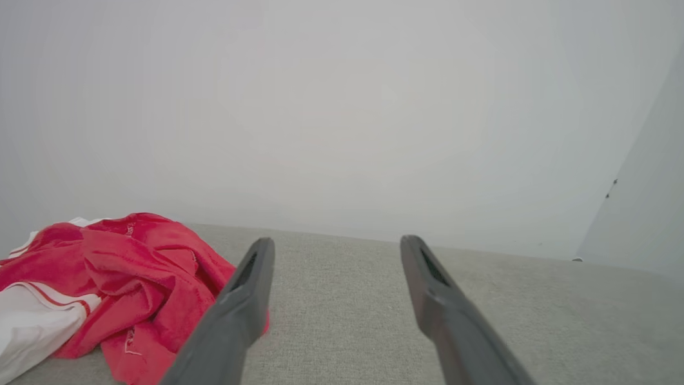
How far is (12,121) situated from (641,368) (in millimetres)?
882

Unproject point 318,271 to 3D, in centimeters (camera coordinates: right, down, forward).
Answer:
(-2.7, 9.5, 37.5)

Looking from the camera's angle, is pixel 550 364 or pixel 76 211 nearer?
pixel 550 364

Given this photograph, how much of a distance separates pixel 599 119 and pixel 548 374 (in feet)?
1.755

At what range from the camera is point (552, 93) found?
560 millimetres

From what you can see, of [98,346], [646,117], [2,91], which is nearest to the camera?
[98,346]

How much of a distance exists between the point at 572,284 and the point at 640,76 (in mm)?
451

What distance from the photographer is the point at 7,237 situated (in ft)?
1.815

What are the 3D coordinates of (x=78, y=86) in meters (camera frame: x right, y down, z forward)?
(-0.412, -0.167, 0.480)

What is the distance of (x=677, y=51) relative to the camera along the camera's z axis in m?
0.542

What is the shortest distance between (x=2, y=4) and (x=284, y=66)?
1.359 ft

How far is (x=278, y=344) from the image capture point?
0.278 m

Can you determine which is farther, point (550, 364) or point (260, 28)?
point (260, 28)

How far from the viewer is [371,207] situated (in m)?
0.616

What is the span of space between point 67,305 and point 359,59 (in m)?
0.481

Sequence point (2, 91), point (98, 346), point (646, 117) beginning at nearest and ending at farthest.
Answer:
1. point (98, 346)
2. point (2, 91)
3. point (646, 117)

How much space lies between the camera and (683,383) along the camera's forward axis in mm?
267

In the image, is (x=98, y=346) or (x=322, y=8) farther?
(x=322, y=8)

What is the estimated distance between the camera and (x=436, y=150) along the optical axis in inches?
22.93

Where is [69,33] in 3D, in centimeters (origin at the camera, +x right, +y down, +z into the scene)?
(-40.4, -23.6, 45.2)

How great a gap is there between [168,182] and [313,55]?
0.335m

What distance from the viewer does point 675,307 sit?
36.8cm

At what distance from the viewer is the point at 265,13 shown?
48.3 centimetres
